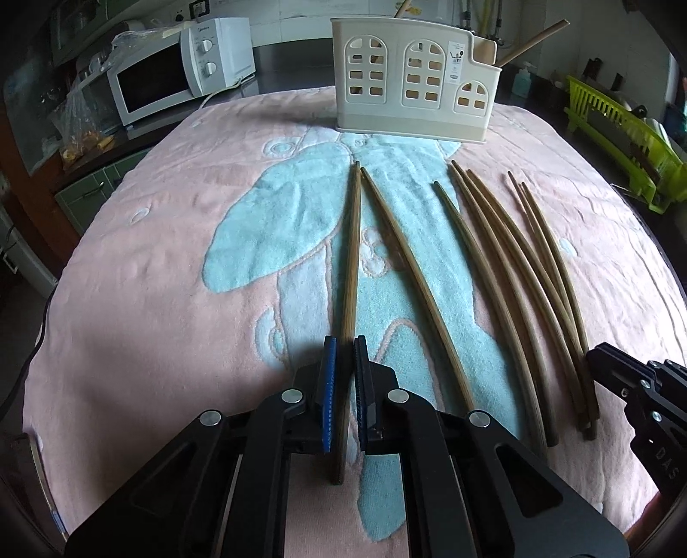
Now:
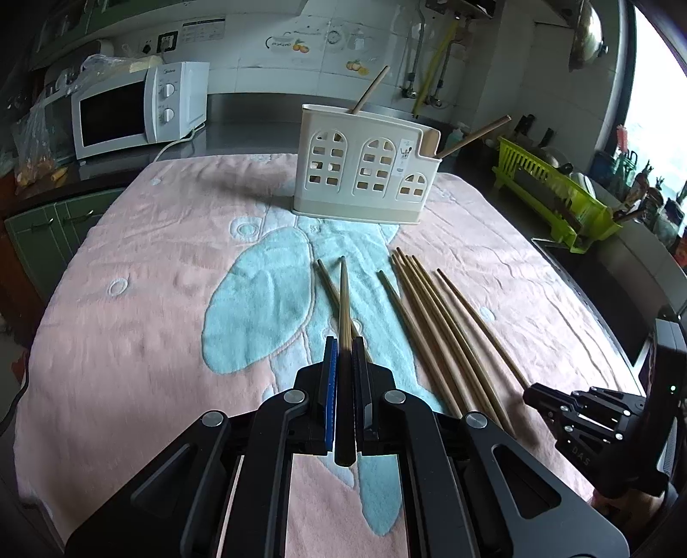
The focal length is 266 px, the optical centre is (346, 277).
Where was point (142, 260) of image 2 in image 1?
[167, 188]
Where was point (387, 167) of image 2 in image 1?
[438, 73]
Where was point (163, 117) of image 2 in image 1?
[205, 71]
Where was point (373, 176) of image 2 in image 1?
[423, 84]
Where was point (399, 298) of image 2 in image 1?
[459, 212]
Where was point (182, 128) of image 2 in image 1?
[228, 78]
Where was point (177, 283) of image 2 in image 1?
[195, 202]
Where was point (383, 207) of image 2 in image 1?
[440, 120]
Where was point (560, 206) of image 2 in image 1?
[637, 154]
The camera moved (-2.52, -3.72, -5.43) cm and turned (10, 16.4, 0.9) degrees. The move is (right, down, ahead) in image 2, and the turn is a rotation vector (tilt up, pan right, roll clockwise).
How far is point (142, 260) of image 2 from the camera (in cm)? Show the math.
Same point in image 1: (167, 188)
Lens distortion: too large to triangulate
Depth by eye: about 22.9 cm
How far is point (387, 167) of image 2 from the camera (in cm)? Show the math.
Same point in image 1: (438, 73)
Lens distortion: too large to triangulate
Depth by eye: about 31.6 cm
